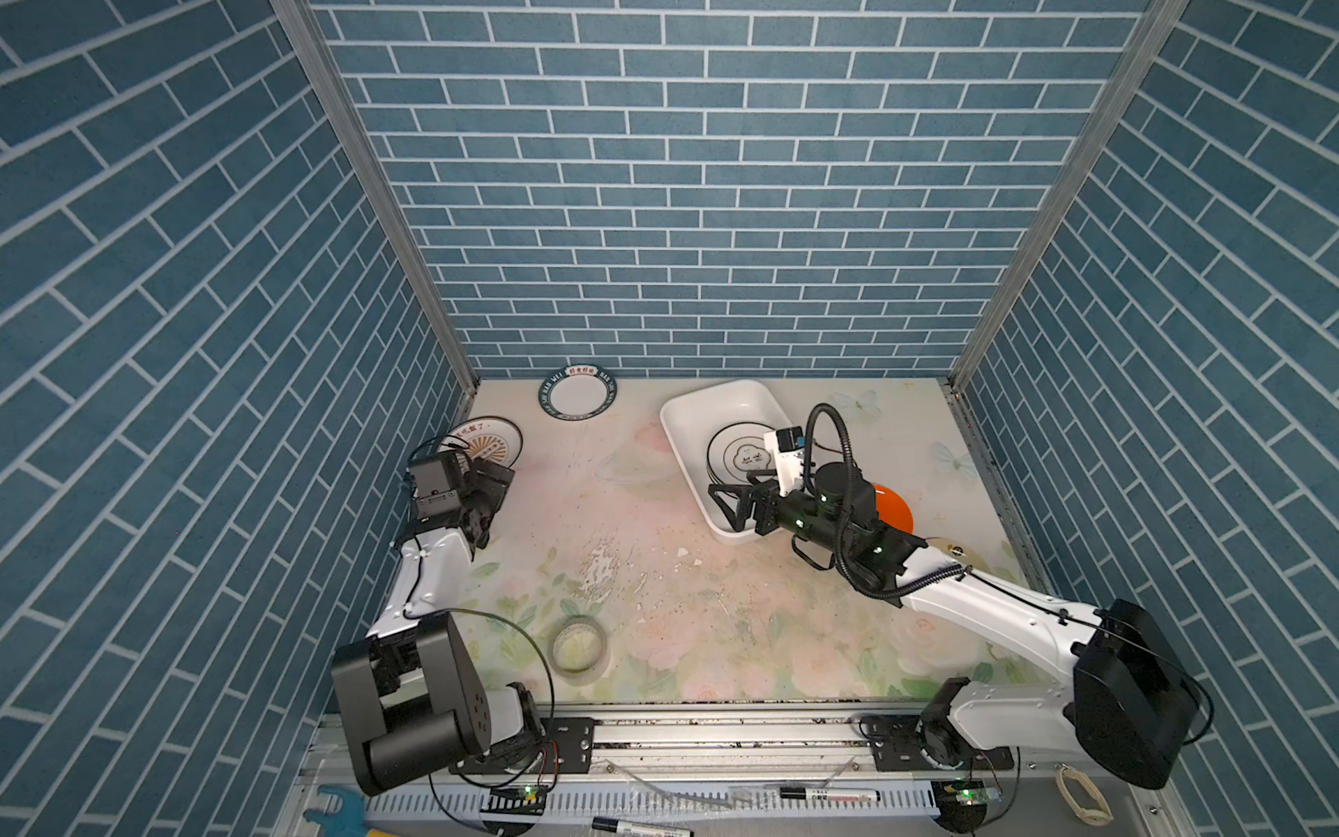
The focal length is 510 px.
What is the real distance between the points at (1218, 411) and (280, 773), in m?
1.32
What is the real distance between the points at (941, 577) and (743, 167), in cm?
73.2
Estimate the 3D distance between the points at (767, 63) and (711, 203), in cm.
23.2
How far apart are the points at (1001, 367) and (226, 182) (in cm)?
134.9
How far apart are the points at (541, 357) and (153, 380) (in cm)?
74.2
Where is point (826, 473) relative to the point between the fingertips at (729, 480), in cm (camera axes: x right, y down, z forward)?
10.9, -2.5, -15.6
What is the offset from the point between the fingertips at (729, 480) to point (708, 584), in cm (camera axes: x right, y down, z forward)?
-2.7, 19.9, 13.6
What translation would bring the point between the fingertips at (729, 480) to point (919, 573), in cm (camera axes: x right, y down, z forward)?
19.5, 7.9, -22.0
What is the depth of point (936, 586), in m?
0.55
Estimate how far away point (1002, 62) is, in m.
0.78
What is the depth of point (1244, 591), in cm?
62.1
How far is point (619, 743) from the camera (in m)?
0.77
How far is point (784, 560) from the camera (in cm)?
95.1
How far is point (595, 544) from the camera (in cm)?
97.1
